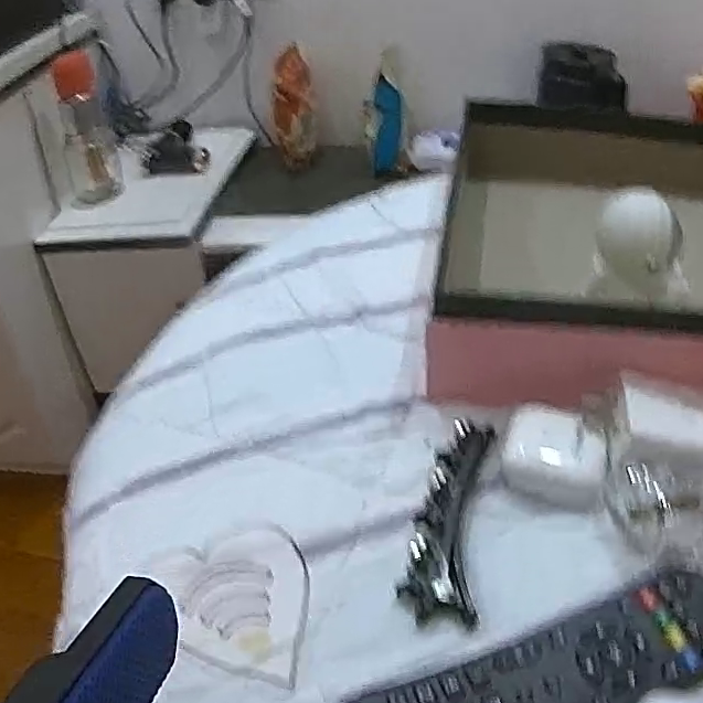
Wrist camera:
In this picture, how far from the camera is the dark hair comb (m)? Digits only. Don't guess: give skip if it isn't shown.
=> 0.251
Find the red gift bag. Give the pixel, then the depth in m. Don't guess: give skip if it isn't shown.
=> skip
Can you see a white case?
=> Yes.
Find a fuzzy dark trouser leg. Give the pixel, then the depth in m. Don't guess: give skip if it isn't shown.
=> skip
